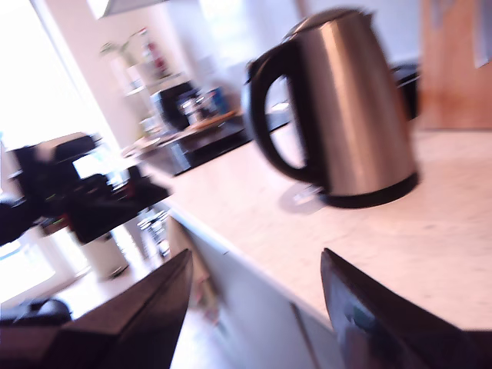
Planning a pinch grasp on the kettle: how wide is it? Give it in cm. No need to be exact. roughly 20 cm
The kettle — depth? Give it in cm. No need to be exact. About 44 cm from the camera.
